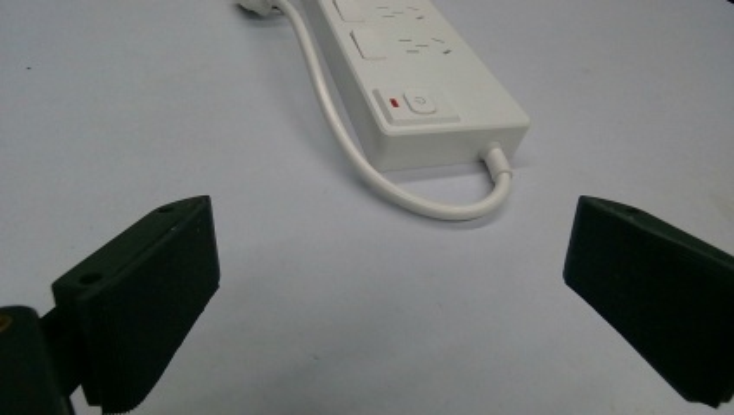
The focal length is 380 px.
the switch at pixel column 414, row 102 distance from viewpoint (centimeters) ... 19
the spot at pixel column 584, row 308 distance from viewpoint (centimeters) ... 16
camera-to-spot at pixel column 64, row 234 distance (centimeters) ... 14
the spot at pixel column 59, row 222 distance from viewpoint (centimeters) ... 14
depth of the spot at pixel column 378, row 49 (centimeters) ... 22
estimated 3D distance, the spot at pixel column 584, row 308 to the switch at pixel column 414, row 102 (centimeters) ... 12
